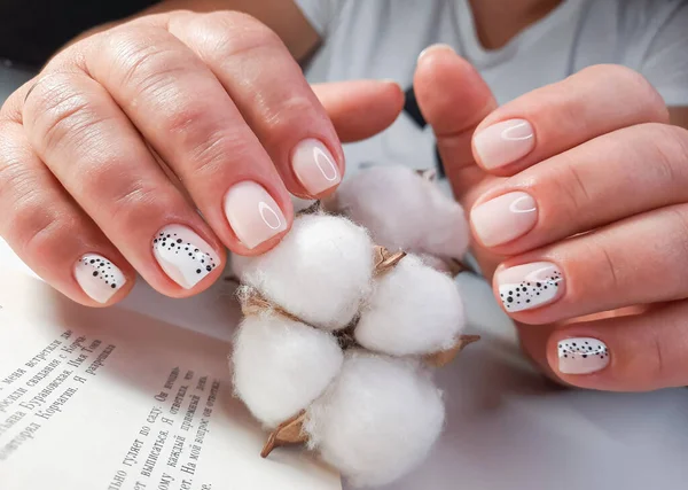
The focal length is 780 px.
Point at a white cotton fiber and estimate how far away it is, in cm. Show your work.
Pixel: (314, 270)
Endpoints: (241, 279), (372, 264)
Apparent span = √((372 - 241)² + (279 - 264)²) = 132 px
True span ≈ 2.9 cm
Depth = focal length × true span / apparent span = 780 × 2.9 / 132 = 17.1 cm
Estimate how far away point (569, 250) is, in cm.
19.9
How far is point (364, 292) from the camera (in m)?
0.17
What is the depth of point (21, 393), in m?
0.17
